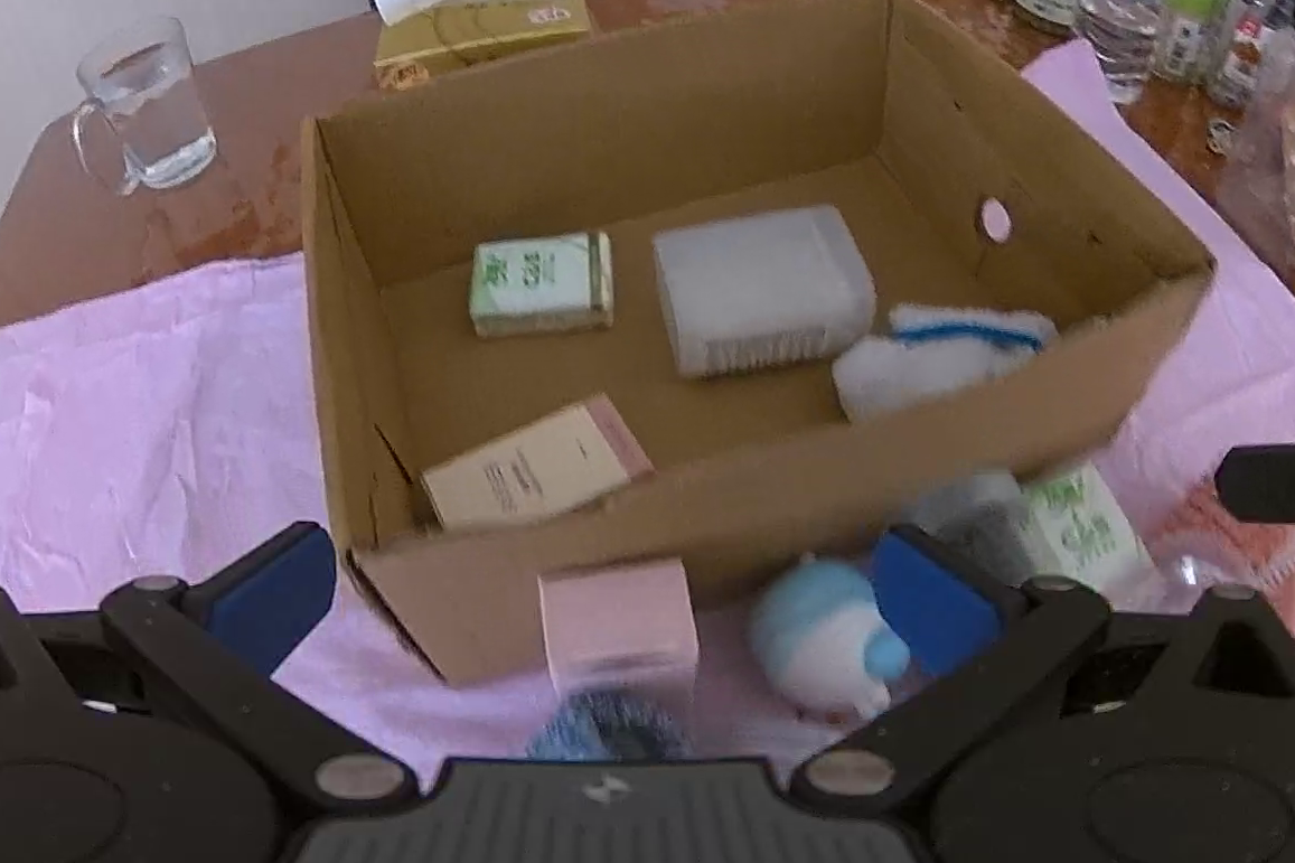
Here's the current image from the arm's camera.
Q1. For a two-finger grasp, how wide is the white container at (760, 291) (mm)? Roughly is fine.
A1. 87

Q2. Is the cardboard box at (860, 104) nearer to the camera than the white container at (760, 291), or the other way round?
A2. white container

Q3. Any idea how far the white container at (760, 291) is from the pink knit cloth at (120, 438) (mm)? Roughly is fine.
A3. 305

